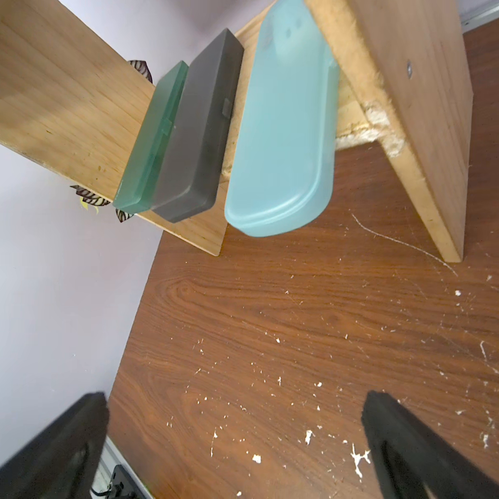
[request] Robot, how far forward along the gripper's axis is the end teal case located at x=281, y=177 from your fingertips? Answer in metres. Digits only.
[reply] 0.104
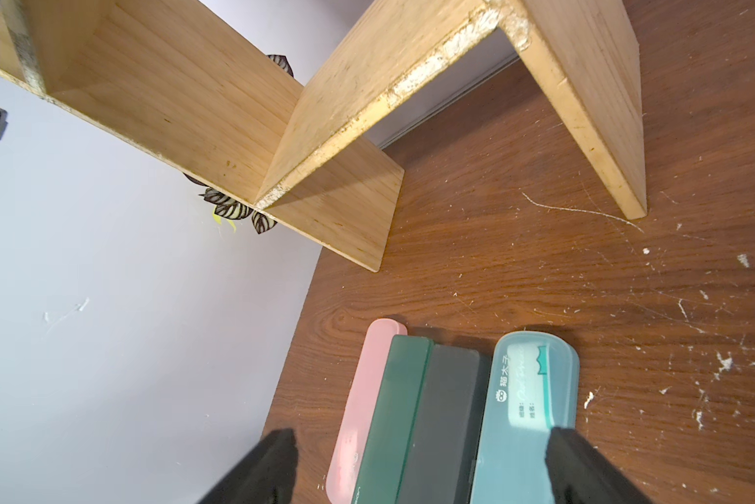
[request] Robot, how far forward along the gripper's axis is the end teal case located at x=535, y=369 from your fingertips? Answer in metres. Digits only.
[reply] 0.156
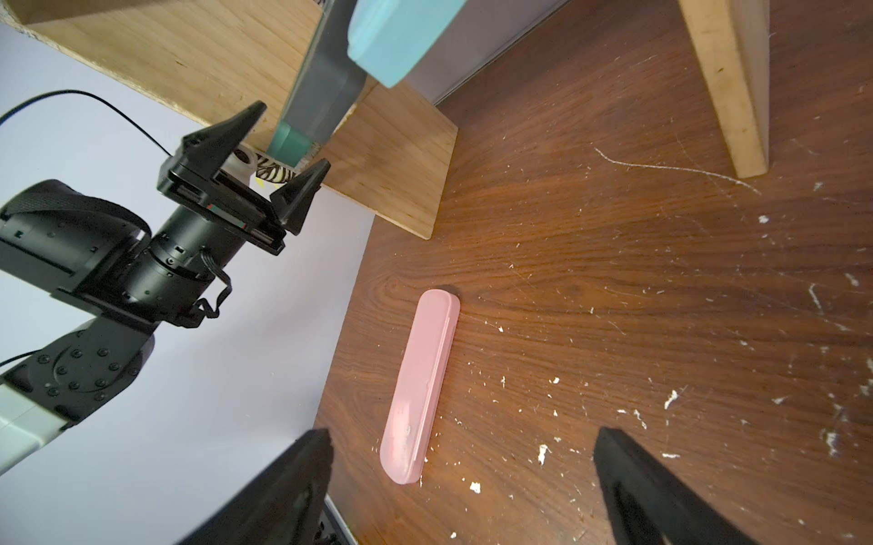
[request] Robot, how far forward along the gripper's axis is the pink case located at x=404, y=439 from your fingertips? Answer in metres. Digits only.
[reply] 0.182
